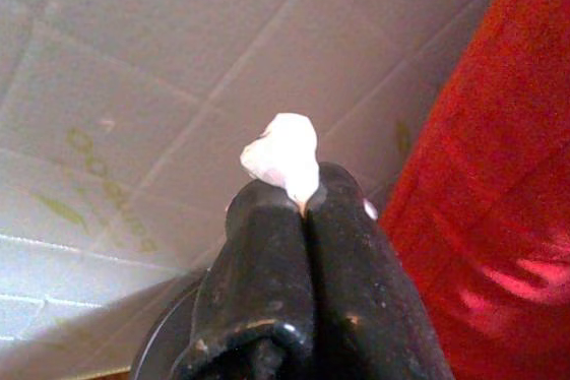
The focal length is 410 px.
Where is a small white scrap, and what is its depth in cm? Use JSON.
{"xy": [283, 159], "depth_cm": 7.5}
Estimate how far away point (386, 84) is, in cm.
30.8
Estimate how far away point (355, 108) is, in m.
0.321
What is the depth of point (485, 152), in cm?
21.4
